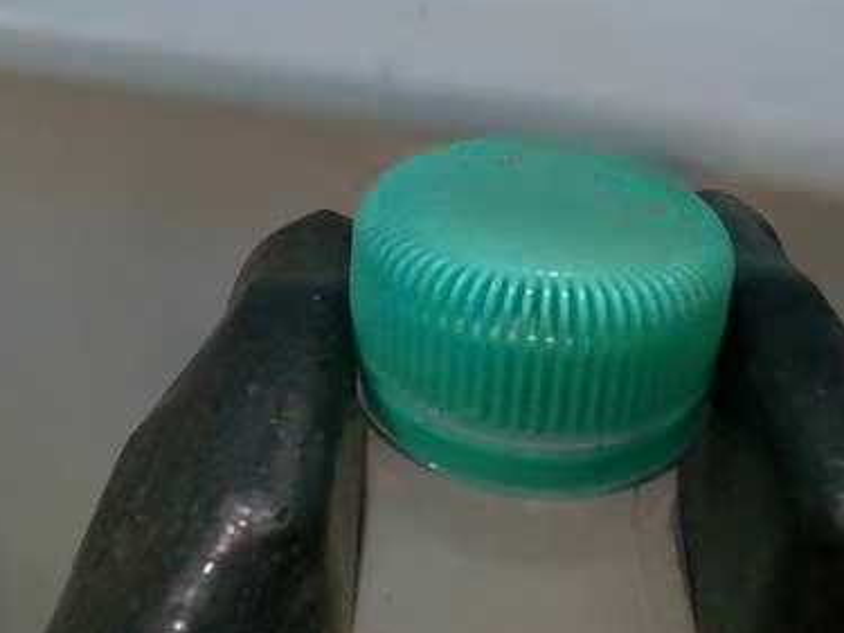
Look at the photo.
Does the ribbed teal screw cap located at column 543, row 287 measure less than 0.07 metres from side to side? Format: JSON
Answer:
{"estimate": true}
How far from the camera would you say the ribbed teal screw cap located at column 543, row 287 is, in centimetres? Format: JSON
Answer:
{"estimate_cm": 6.5}
